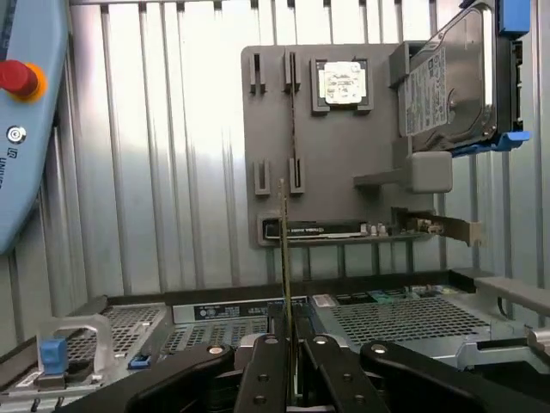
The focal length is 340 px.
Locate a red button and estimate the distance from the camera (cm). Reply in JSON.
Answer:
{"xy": [18, 77], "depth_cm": 29.8}

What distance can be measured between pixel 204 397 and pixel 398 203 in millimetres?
325

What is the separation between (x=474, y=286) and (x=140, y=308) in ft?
1.121

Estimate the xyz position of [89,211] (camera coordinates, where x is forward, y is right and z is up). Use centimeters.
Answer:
(36.3, -19.9, 0.0)

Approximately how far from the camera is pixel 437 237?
0.388m

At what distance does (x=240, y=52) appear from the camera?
36.6cm

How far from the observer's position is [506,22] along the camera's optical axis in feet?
0.712

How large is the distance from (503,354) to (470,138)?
0.156m

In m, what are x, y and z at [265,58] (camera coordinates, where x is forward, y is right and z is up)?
(0.358, -0.010, 0.162)

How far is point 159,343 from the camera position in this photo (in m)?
0.296

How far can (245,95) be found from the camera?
14.21 inches

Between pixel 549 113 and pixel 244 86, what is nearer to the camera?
pixel 244 86

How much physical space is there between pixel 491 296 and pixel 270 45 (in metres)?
0.337

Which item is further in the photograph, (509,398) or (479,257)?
(479,257)

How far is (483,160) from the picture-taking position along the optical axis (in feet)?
1.273

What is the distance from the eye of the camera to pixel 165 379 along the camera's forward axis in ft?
0.274

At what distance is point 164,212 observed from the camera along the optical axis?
368 mm

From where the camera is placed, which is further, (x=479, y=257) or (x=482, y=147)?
(x=479, y=257)

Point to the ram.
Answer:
[285, 249]
